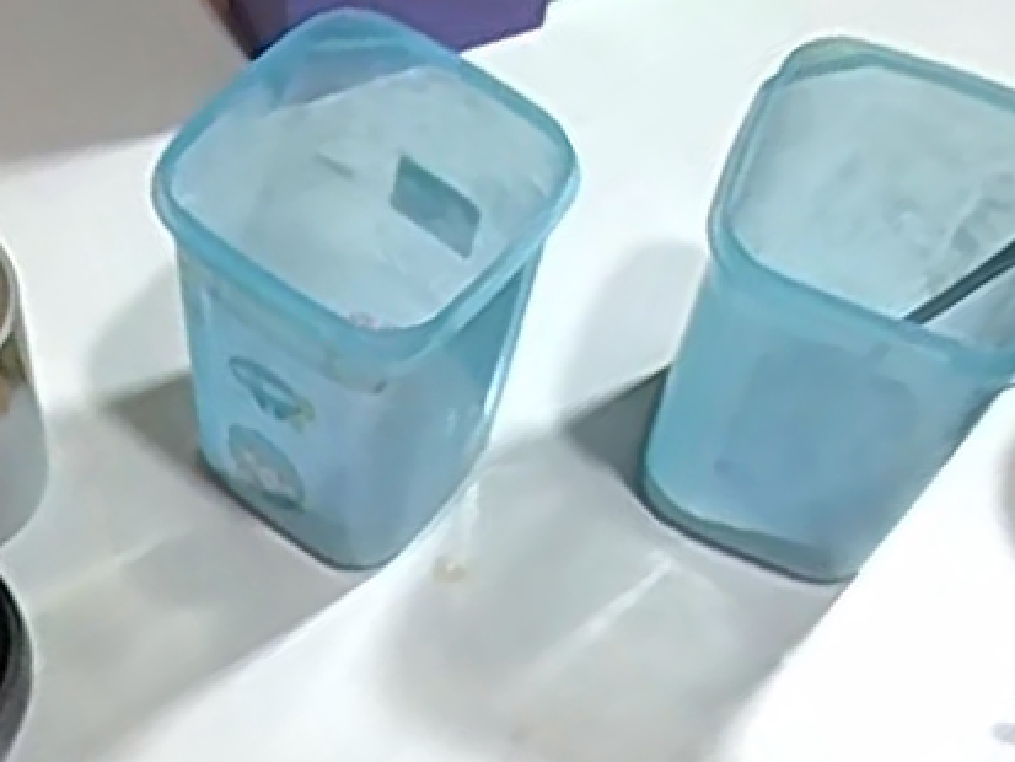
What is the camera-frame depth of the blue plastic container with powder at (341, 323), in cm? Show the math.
Edges: (462, 57), (220, 484)
Real size parallel to the image plane: about 15.3 cm
Size in pixels = sqrt((462 - 220)^2 + (484 - 57)^2) = 491 px
Focal length: about 1700 px
Depth = focal length * real size / size in pixels = 1700 * 15.3 / 491 = 53.0 cm
